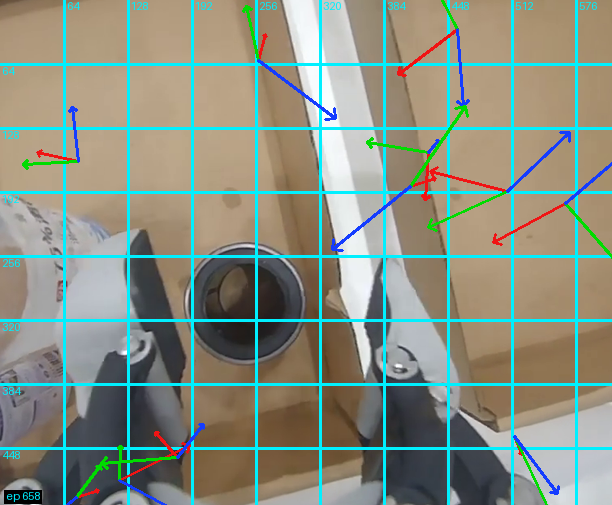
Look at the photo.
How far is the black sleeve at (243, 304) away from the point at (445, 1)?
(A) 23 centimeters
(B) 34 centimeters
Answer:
(A)
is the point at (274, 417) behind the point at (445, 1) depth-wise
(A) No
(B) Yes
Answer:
(A)
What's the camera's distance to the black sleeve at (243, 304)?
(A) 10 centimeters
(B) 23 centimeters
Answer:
(B)
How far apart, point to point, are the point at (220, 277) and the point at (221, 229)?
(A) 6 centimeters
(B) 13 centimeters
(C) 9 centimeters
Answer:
(A)
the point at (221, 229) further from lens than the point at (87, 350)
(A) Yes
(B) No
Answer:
(A)
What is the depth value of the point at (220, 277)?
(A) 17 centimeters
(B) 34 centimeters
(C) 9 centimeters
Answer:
(A)
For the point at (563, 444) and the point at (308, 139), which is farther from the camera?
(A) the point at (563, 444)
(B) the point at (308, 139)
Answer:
(A)
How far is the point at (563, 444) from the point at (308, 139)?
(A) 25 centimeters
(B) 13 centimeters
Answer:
(A)
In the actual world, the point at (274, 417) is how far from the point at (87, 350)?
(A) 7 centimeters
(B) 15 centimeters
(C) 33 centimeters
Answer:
(B)
